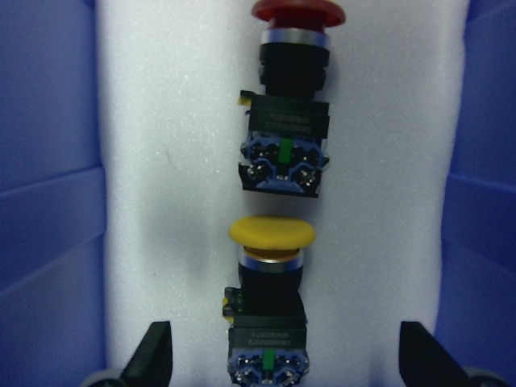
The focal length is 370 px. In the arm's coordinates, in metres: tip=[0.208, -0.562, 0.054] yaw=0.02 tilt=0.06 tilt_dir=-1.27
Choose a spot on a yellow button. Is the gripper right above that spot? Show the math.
Yellow button: pixel (259, 231)
Going straight down, the gripper lands at: (288, 324)
Offset right in the picture ≈ -0.012 m
Offset up in the picture ≈ 0.040 m
Picture right, in the arm's axes = (cos(yaw), sin(yaw)) = (cos(0.02), sin(0.02)) = (1.000, 0.020)
Picture up, in the arm's axes = (-sin(yaw), cos(yaw)) = (-0.020, 1.000)
Move = offset right × picture right + offset up × picture up = -0.012 × (1.000, 0.020) + 0.040 × (-0.020, 1.000) = (-0.013, 0.040) m
Goal = tip + move = (0.208, -0.562) + (-0.013, 0.040) = (0.195, -0.522) m
Length of the move = √((-0.013)² + 0.040²) = 0.042 m
Lined up (within 0.02 m)? 0.042 ≥ 0.02, so no
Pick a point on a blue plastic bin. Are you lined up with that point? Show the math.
Blue plastic bin: pixel (52, 187)
Going straight down, the gripper lands at: (288, 324)
Offset right in the picture ≈ -0.096 m
Offset up in the picture ≈ 0.062 m
Picture right, in the arm's axes = (cos(yaw), sin(yaw)) = (cos(0.02), sin(0.02)) = (1.000, 0.020)
Picture up, in the arm's axes = (-sin(yaw), cos(yaw)) = (-0.020, 1.000)
Move = offset right × picture right + offset up × picture up = -0.096 × (1.000, 0.020) + 0.062 × (-0.020, 1.000) = (-0.097, 0.060) m
Goal = tip + move = (0.208, -0.562) + (-0.097, 0.060) = (0.111, -0.502) m
Length of the move = √((-0.097)² + 0.060²) = 0.114 m
Lined up (within 0.02 m)? 0.114 ≥ 0.02, so no
